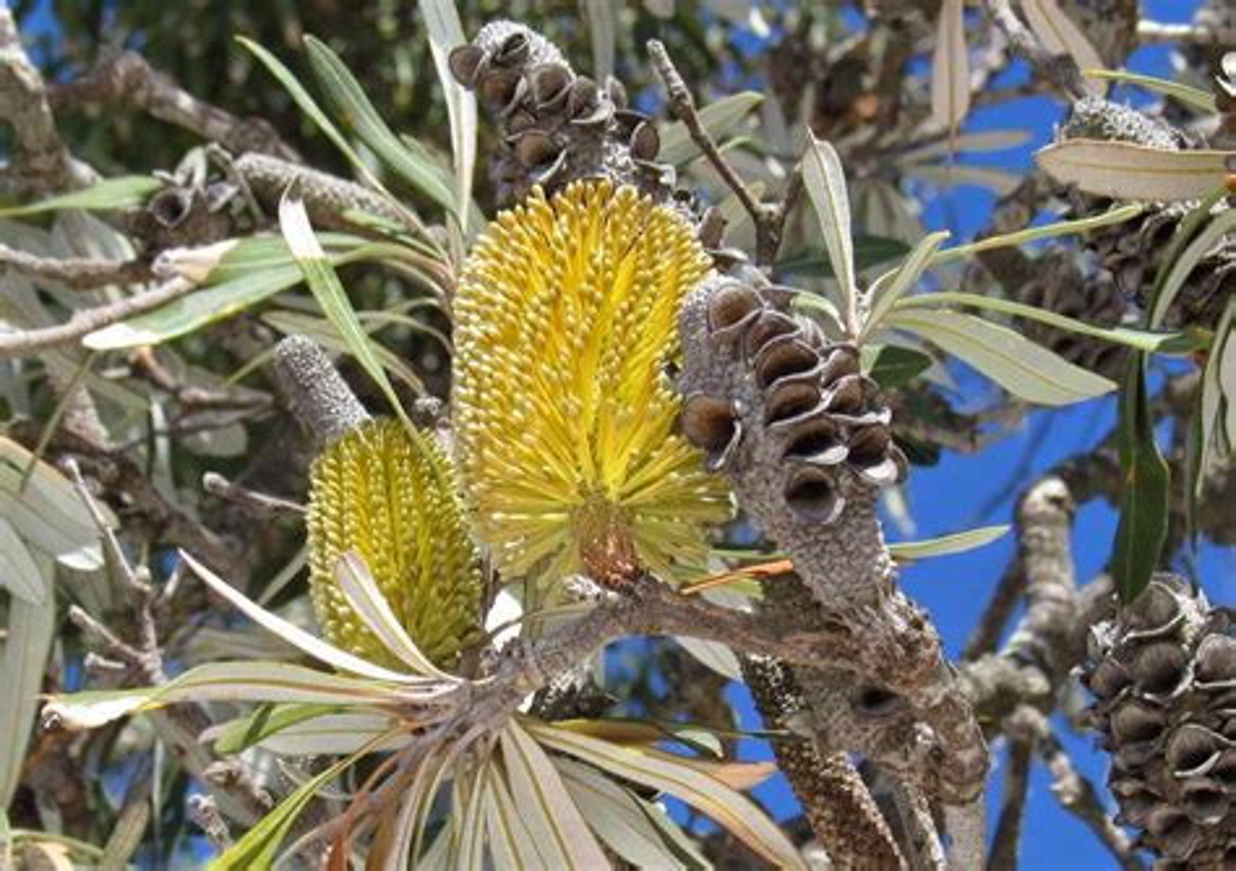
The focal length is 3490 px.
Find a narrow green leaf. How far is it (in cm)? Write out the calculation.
Location: (1062, 322)
Edges: (900, 301), (1195, 348)
Apparent size = √((1195 − 900)² + (348 − 301)²) = 299 px
True size ≈ 8.0 cm
Distance from the camera = focal length × true size ÷ apparent size = 3490 × 8.0 ÷ 299 = 93.4 cm
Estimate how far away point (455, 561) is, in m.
0.960
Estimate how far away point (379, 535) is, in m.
0.955
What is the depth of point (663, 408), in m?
0.887
